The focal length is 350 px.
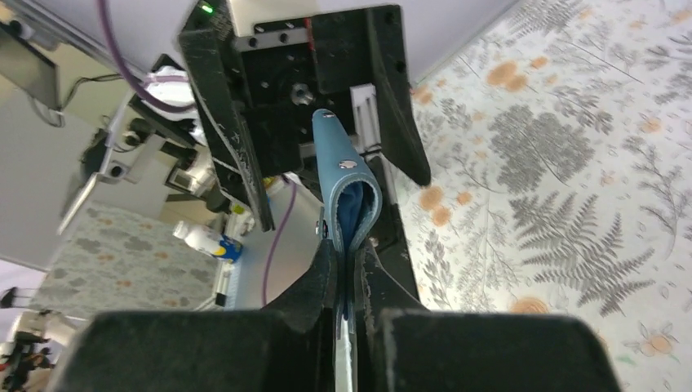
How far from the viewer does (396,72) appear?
222 mm

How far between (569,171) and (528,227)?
76 millimetres

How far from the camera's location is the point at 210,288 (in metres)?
2.238

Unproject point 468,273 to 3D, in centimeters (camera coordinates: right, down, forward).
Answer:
(14.0, 8.6, 41.2)

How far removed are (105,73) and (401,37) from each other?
72.7 centimetres

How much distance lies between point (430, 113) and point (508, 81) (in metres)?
0.137

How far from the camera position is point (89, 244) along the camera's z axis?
1980 millimetres

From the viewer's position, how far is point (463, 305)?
1.309 ft

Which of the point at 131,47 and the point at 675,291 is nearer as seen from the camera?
the point at 675,291

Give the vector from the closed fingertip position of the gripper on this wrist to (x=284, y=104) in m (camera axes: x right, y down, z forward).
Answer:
(-0.043, -0.084, 0.091)

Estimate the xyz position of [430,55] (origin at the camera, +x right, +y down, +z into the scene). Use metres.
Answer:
(0.169, -0.301, 0.734)

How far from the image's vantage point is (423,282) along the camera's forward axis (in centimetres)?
45.2

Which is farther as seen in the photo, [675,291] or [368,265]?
[675,291]

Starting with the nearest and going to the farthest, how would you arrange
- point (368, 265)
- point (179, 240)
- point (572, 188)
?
point (368, 265) < point (572, 188) < point (179, 240)

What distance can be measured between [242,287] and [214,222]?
219.0cm

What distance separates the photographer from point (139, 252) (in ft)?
6.930

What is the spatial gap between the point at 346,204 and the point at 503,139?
0.409 m

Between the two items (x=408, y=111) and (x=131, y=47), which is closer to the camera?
(x=408, y=111)

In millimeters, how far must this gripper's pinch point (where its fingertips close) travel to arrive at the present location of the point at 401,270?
355

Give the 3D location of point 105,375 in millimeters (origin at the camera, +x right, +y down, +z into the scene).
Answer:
(-21, 15, 30)

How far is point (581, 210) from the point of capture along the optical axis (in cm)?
35.6

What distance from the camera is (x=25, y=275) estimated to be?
2472 millimetres

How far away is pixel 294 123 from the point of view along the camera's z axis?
0.246 m

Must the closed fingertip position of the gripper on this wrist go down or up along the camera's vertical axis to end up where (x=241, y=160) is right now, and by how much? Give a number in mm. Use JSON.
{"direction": "up", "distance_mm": 39}

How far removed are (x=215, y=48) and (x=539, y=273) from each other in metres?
0.350

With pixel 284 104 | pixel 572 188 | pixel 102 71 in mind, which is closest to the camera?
pixel 284 104

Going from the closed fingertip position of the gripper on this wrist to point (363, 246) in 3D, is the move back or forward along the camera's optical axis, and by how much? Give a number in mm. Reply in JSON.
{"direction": "back", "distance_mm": 24}
